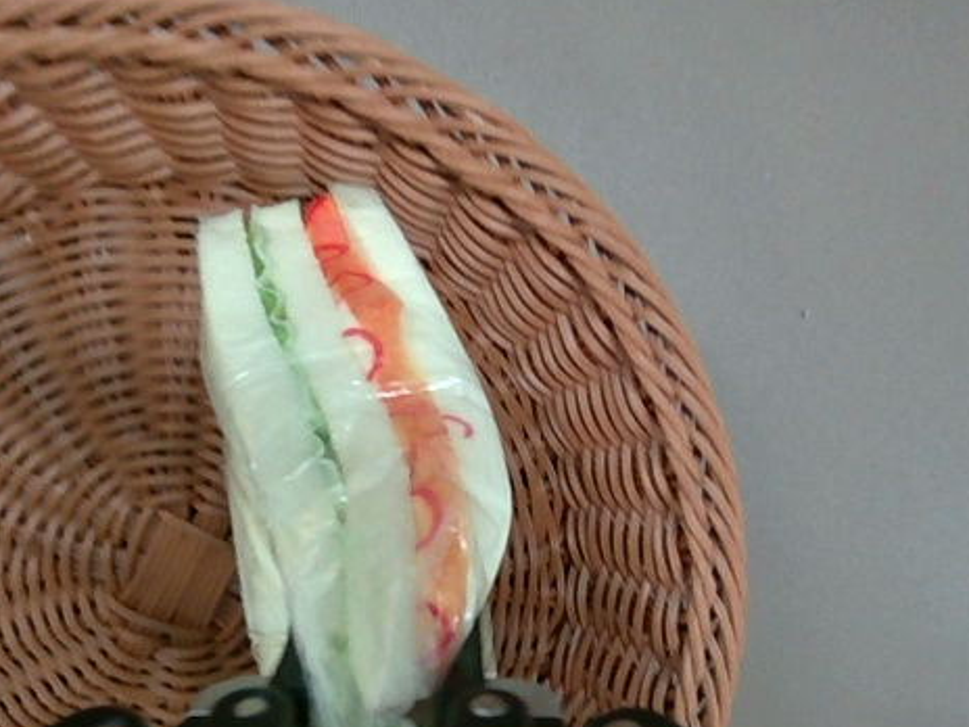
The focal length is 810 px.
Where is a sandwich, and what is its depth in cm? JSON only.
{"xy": [356, 439], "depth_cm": 14.9}
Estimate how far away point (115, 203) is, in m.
0.22
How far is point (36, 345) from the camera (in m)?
0.22
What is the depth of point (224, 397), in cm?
15.5
